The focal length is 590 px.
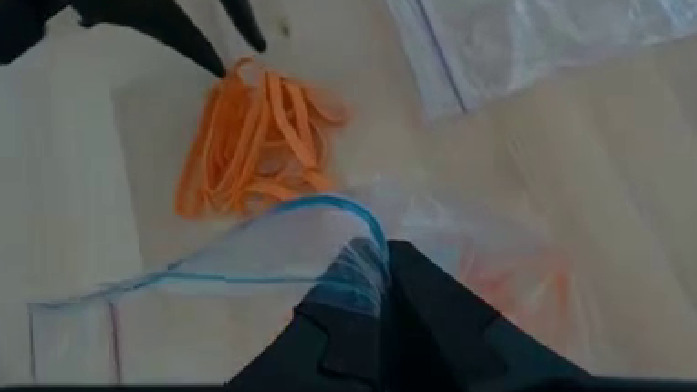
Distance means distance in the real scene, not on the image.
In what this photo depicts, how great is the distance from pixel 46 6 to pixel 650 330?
0.321m

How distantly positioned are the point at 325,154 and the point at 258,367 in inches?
10.99

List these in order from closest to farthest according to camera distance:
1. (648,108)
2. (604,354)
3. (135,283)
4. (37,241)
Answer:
(604,354), (648,108), (135,283), (37,241)

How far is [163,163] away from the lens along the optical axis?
1.179ft

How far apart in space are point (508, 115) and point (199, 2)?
0.220m

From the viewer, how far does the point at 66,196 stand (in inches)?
14.49

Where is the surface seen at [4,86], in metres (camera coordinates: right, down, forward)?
(-0.249, -0.079, 0.407)

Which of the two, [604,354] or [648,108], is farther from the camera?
[648,108]

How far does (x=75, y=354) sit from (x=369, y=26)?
0.260 metres

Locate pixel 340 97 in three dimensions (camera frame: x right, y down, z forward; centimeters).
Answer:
(-0.5, -5.9, 34.7)

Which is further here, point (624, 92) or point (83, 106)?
point (83, 106)

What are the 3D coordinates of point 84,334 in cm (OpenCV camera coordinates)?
(-15.3, 8.0, 33.5)

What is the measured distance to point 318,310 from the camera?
75 mm

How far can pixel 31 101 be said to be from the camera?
1.305ft

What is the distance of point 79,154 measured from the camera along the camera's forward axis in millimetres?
376

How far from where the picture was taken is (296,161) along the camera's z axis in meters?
0.338

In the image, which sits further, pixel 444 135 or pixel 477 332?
pixel 444 135

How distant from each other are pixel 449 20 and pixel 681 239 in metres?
0.169

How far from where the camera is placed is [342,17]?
363 millimetres

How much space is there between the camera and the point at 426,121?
0.331 m

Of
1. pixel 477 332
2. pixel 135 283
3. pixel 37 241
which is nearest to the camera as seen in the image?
pixel 477 332

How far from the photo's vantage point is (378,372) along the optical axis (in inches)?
2.42

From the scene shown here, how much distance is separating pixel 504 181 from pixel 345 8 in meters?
0.147
